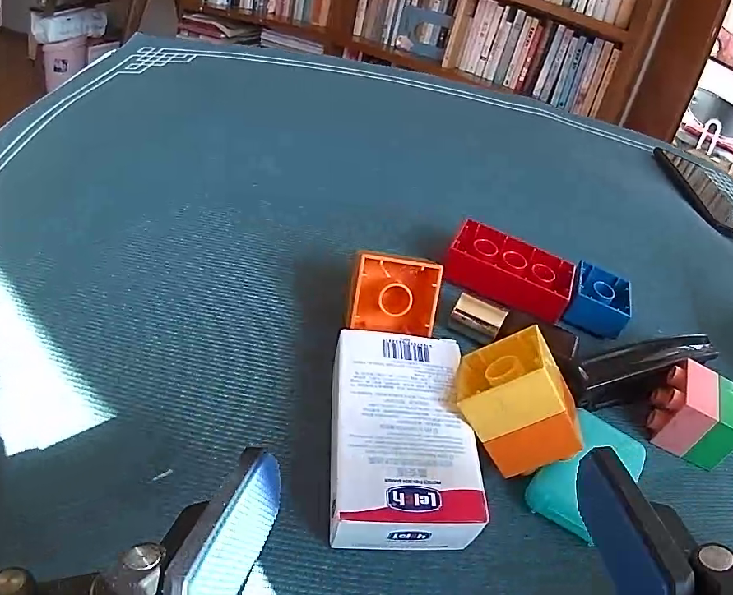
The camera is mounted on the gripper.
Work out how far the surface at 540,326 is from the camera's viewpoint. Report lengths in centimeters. 21.4
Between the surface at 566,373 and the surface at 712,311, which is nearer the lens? surface at 566,373
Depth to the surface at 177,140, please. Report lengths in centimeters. 32.0
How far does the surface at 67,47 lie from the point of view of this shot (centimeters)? 203.5
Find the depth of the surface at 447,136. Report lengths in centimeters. 39.4
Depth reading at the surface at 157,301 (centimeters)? 21.1
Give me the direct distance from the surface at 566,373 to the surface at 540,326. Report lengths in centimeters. 2.6
